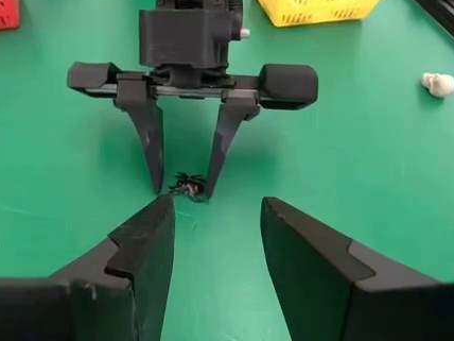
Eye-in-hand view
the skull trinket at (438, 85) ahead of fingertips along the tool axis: 254 millimetres
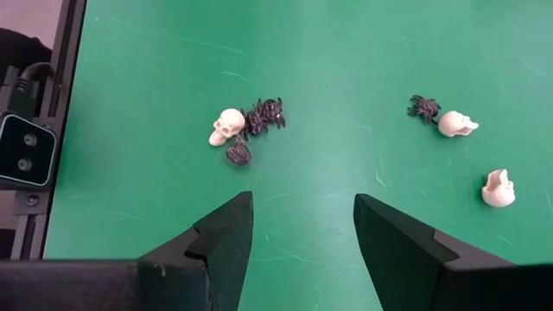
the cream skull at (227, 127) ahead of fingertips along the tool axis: 127 millimetres
